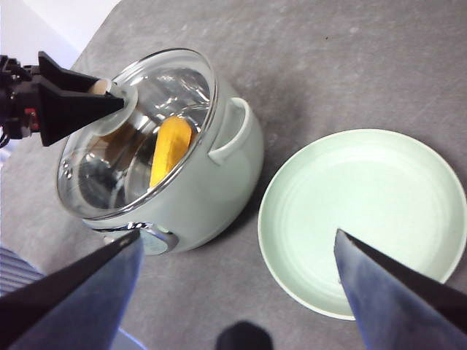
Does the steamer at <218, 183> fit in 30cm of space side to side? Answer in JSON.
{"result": true}
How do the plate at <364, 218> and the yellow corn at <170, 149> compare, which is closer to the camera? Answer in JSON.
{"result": "plate"}
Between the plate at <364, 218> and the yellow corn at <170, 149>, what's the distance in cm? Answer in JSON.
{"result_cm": 24.9}
